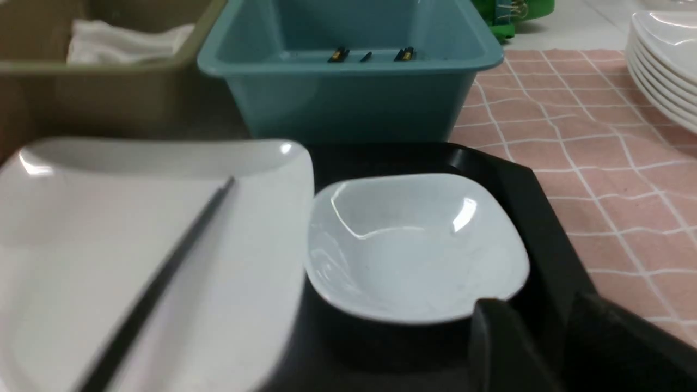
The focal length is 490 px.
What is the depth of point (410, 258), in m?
0.34
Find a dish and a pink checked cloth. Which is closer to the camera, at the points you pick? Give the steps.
Dish: pixel (417, 248), depth ≈ 35.4 cm
Pink checked cloth: pixel (560, 115), depth ≈ 51.2 cm
Depths: 35.4 < 51.2
Closer to the camera: dish
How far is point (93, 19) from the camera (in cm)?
63.7
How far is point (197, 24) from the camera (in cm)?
43.9
